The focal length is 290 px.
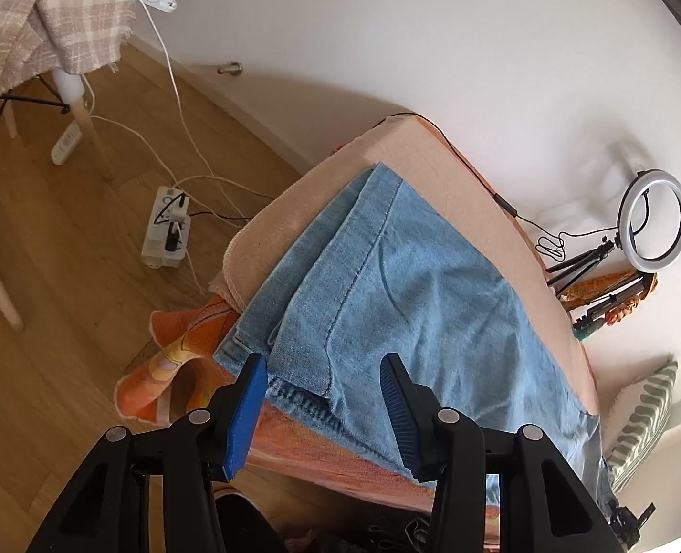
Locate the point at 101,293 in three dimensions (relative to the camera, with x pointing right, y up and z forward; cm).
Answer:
(-39.3, -2.6, 36.6)

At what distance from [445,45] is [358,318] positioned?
609 mm

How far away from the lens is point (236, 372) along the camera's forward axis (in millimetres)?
124

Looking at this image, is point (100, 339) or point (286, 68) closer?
point (100, 339)

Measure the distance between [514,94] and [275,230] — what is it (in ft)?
1.973

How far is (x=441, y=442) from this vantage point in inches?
2.59

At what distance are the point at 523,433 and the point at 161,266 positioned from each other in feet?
1.754

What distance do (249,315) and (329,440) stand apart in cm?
7.8

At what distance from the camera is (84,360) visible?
31.2 cm

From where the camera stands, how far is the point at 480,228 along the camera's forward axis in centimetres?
39.4

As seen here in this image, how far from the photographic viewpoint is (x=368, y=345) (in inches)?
6.69

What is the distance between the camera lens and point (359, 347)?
0.541 ft

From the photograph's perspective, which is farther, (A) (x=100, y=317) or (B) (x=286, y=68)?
(B) (x=286, y=68)

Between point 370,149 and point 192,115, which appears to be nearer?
point 370,149

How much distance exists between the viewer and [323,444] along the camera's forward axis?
14.5 cm

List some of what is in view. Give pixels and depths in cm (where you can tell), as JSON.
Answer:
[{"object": "tan blanket", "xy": [430, 159], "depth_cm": 41.3}, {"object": "chair", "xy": [69, 87]}, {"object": "power strip", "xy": [165, 233], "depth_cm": 42.5}, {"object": "leg hems", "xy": [301, 397], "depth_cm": 13.2}]

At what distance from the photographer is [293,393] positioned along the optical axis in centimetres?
13.1

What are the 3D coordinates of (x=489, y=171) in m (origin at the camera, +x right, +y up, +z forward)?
(0.344, 0.242, 0.584)
